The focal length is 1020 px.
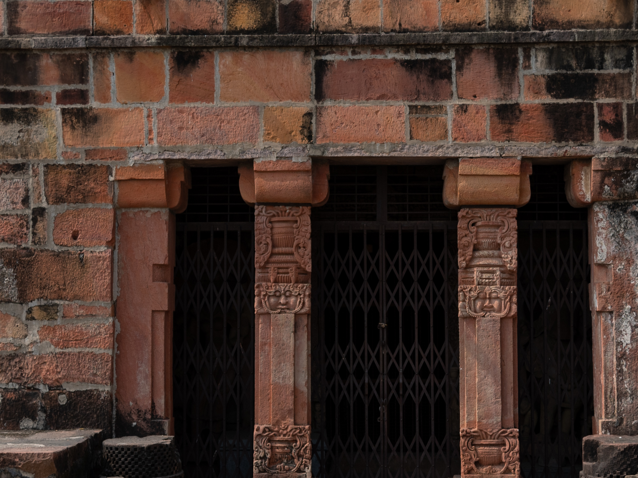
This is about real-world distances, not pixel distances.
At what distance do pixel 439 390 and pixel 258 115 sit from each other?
7.59ft

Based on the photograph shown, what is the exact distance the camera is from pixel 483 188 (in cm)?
649

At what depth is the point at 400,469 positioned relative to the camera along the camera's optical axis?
7241 millimetres

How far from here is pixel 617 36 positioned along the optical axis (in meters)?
6.44

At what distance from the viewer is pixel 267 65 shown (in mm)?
6645

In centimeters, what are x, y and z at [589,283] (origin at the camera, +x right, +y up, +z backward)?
(189, -31, -698)

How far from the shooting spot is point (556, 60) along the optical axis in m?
6.52

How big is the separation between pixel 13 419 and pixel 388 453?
8.18 feet

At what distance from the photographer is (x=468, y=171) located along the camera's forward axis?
650 centimetres

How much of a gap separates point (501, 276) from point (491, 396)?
0.77 m

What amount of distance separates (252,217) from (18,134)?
1.65m

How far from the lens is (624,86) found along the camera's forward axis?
6.48m

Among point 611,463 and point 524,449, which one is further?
point 524,449

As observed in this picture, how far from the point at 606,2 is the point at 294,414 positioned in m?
3.33

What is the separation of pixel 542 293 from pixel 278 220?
77.7 inches

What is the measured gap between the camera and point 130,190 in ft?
21.9

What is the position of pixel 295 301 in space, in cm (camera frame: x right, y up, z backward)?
(-15, -41, -658)

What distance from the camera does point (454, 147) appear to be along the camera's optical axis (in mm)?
6516

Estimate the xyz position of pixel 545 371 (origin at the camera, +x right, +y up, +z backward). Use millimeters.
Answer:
(1658, -970, -7292)
